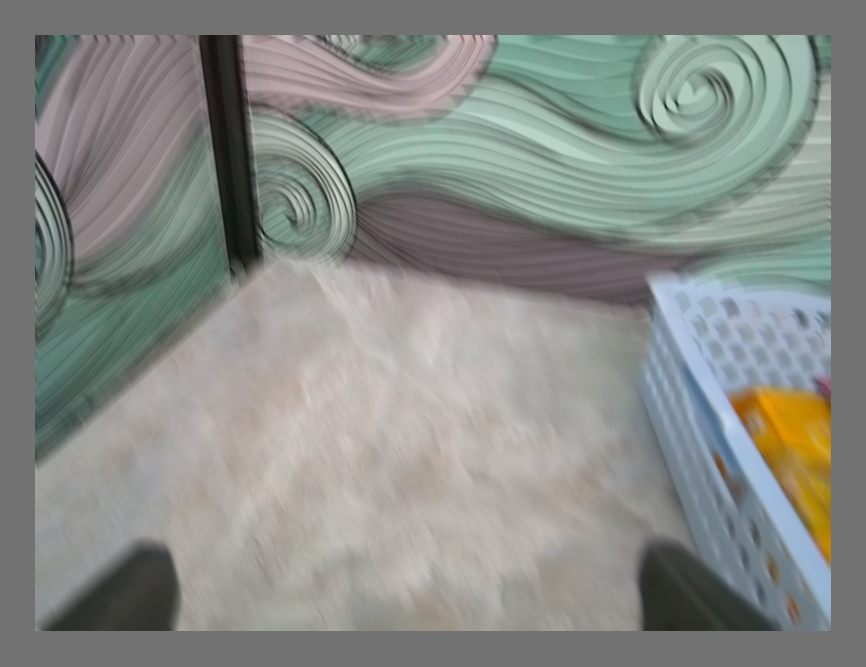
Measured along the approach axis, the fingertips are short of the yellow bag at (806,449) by 11.8 cm.
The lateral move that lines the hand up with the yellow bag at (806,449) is 19.9 cm to the right.
